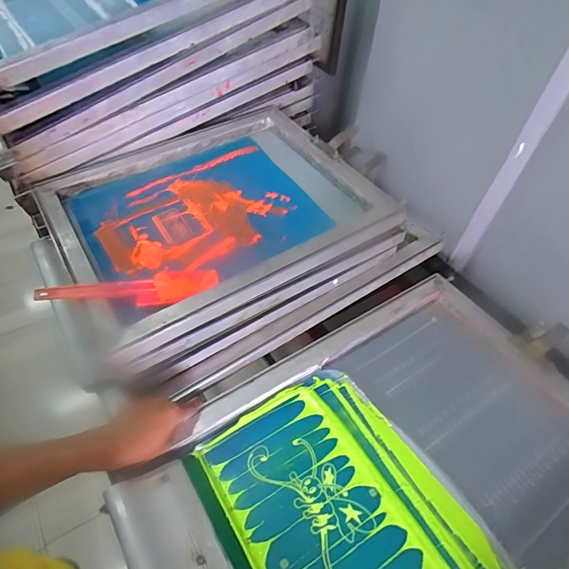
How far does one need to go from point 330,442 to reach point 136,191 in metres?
0.550

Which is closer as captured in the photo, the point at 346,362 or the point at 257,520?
the point at 257,520

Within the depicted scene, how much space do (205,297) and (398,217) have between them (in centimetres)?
34.9

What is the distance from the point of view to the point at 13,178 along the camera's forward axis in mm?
677

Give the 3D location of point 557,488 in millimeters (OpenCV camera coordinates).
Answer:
(386, 289, 529)

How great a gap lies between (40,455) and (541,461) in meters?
0.667

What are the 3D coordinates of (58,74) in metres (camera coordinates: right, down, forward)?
(-0.356, -0.329, 0.618)

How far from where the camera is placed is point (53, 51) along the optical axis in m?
0.592

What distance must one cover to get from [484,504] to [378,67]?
0.819m

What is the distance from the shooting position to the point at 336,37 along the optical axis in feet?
3.127

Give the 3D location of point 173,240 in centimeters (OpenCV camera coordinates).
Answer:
(-18.4, -7.1, 63.7)

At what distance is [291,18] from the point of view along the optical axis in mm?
802

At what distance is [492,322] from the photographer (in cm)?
68.9

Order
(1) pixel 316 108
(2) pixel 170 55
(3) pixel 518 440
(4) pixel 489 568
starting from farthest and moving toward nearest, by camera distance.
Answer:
1. (1) pixel 316 108
2. (2) pixel 170 55
3. (3) pixel 518 440
4. (4) pixel 489 568

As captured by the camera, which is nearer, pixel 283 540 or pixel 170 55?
pixel 283 540

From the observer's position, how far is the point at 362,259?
2.144 feet

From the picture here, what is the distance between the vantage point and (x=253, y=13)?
72.8cm

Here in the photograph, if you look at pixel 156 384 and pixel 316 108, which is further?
pixel 316 108

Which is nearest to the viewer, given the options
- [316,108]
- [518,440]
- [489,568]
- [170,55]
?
[489,568]

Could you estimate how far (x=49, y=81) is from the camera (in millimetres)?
621

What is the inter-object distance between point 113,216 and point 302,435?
482mm

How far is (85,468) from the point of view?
42.5 cm

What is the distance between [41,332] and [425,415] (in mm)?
1565
